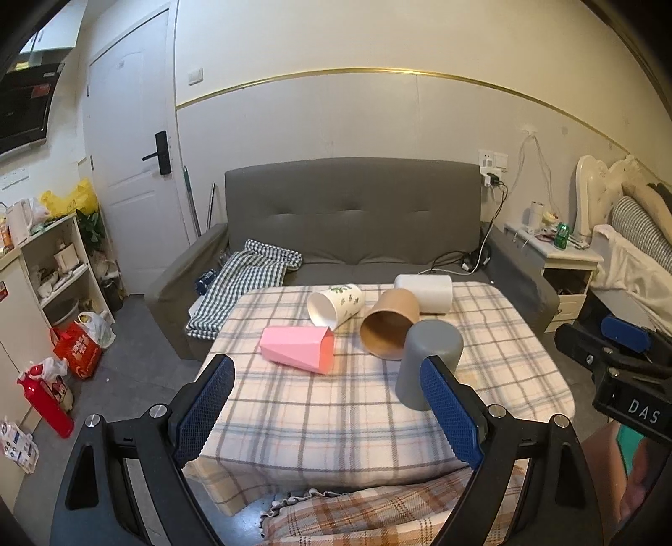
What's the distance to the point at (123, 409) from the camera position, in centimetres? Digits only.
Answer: 78.8
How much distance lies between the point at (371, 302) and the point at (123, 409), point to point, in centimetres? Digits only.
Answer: 115.6
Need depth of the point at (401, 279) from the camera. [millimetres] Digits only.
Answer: 445
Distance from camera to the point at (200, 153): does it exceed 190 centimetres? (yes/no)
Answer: No
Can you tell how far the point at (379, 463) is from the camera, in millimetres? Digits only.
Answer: 229
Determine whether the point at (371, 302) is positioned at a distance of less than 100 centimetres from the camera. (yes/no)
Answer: Yes
